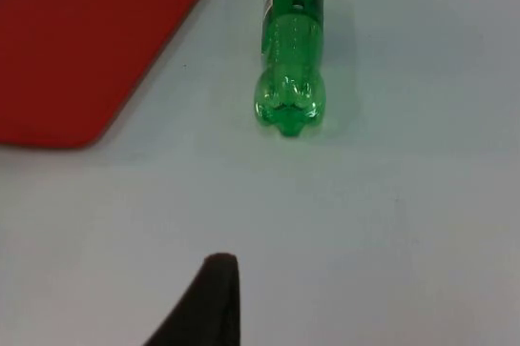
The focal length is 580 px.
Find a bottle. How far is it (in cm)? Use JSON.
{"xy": [289, 92], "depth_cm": 47.4}
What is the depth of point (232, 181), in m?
0.477
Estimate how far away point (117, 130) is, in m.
0.520
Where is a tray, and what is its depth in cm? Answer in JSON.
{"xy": [69, 14], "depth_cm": 62.7}
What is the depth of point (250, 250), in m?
0.435
